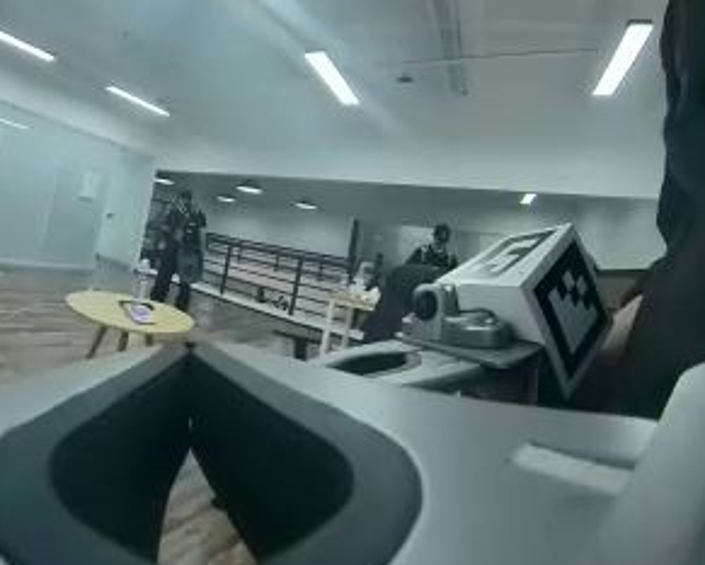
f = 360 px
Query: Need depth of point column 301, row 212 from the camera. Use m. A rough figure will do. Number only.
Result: 5.7
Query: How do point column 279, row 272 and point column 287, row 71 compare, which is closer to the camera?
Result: point column 287, row 71
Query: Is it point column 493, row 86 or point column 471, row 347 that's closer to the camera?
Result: point column 471, row 347
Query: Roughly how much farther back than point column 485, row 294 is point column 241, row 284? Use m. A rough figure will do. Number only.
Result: 5.3
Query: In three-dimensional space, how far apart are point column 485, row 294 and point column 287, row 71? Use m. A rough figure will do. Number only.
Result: 4.9
